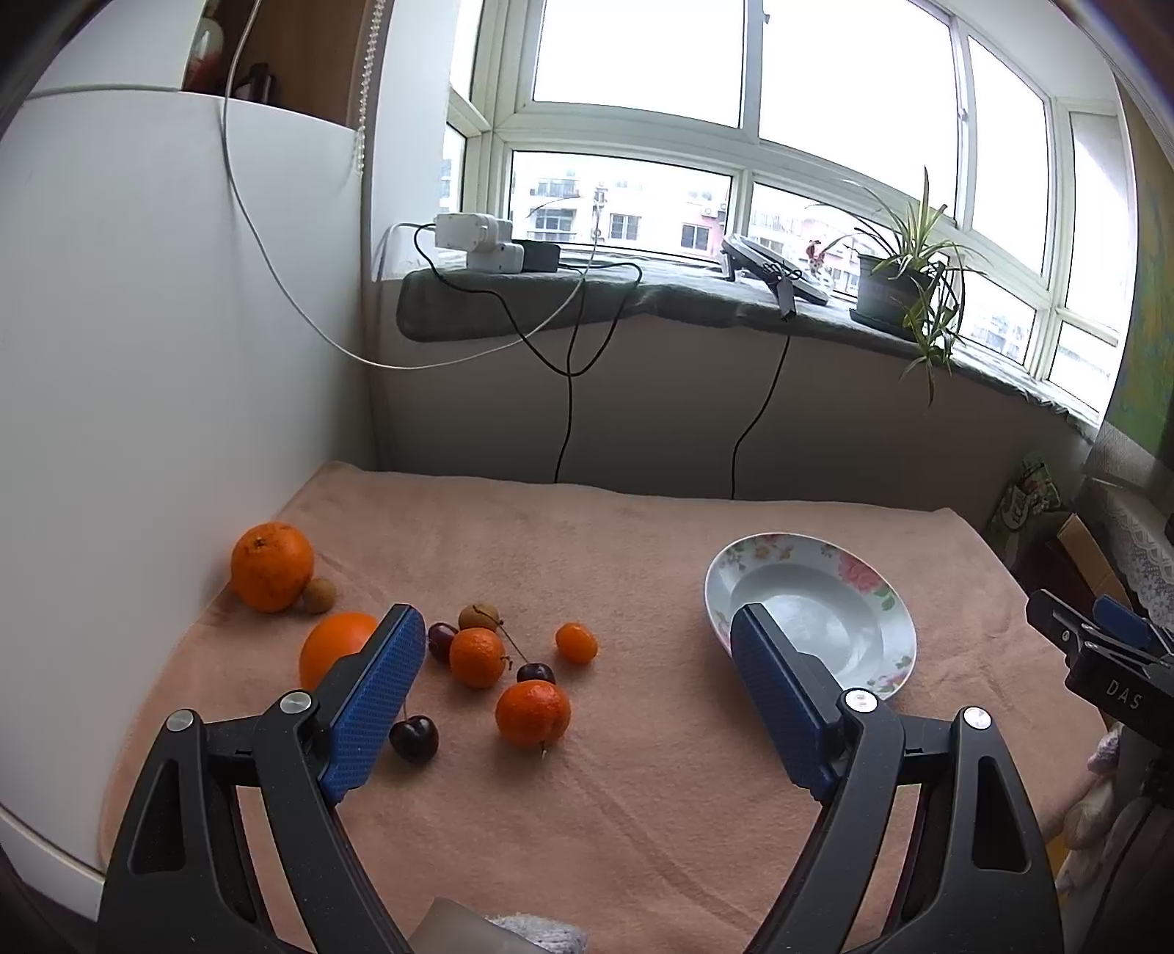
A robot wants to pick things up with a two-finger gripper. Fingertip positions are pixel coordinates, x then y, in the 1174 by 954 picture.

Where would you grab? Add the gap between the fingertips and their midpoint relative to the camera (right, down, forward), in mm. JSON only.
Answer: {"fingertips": [[554, 665], [597, 631]], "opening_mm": 42, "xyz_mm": [-1, 105, 285]}

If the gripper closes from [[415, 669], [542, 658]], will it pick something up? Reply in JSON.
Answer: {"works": true}

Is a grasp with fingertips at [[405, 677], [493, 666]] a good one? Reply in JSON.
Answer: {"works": false, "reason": "finger_hits_object"}

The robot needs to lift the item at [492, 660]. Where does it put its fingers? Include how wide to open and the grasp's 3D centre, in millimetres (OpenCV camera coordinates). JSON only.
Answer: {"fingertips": [[434, 670], [522, 660]], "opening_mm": 56, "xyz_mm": [-62, 110, 262]}

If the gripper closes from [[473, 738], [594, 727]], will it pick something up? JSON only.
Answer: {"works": true}

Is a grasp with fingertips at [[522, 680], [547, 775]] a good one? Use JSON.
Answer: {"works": true}

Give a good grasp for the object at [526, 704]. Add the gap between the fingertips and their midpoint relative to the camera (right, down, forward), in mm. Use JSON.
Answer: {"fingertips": [[486, 733], [579, 718]], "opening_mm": 53, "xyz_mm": [-25, 133, 227]}

